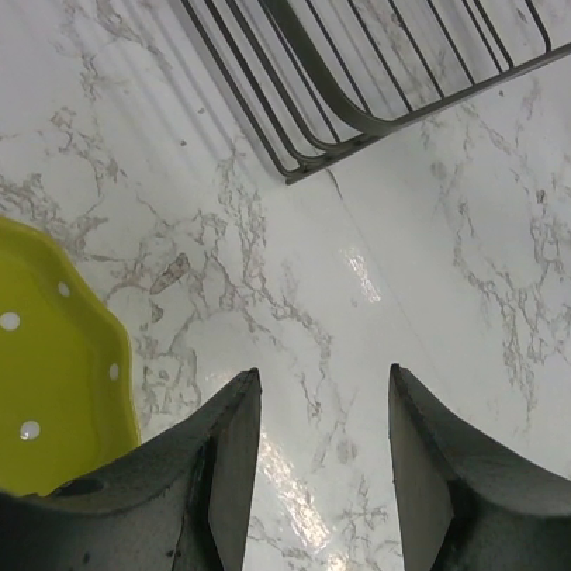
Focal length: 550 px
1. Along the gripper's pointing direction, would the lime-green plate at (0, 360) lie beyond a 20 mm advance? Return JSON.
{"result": true}
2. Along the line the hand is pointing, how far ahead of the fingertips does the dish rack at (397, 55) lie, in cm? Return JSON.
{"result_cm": 28.8}
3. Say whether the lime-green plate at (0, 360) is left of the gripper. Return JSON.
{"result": true}
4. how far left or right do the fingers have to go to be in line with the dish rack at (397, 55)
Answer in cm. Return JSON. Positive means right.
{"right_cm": 4.8}
